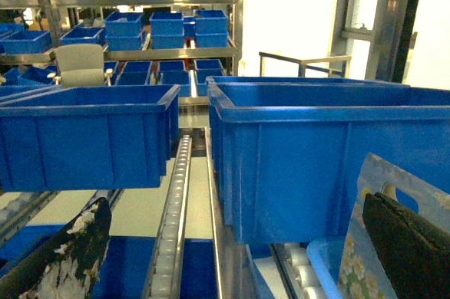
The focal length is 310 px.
In the tool frame, the flower-printed bag is offset from the fingertips by 12.8 cm right, 18.5 cm down and 9.4 cm forward.
